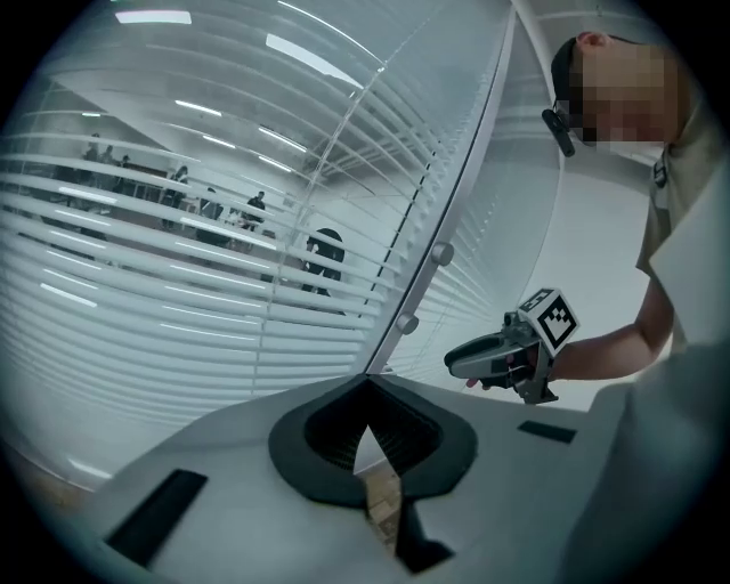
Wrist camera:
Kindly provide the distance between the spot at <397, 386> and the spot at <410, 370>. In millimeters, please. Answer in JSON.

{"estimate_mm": 328}

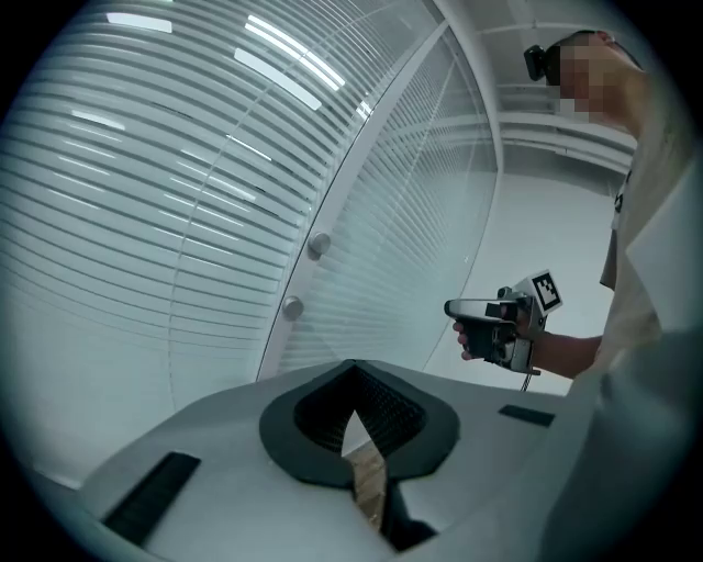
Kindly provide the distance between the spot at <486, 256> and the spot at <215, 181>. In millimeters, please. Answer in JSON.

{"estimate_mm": 1444}

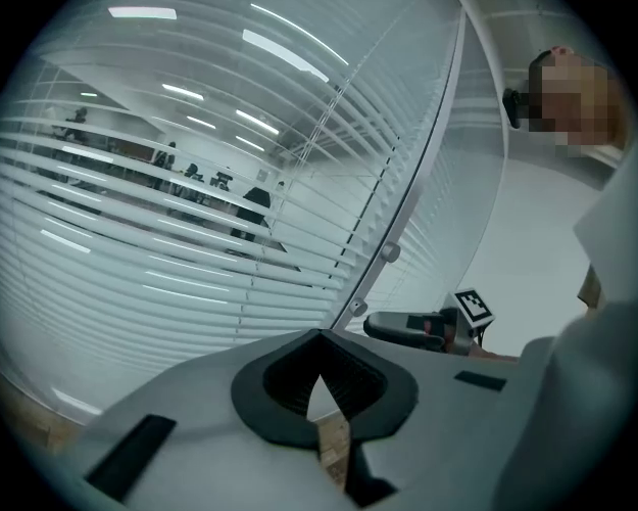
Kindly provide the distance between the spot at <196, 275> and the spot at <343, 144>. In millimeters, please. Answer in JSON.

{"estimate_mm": 234}

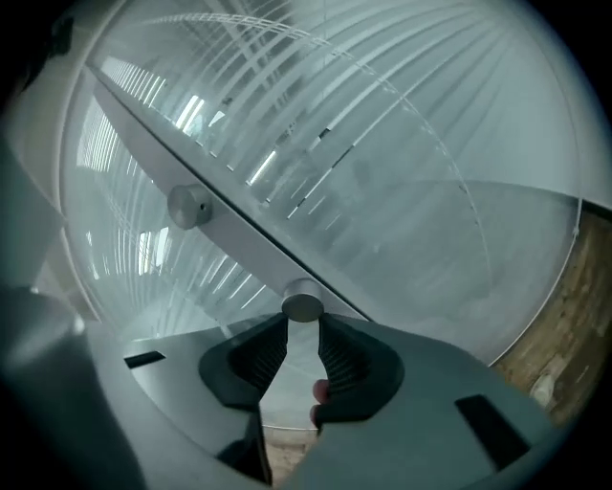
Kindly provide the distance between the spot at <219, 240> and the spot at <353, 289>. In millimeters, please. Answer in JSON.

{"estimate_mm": 124}

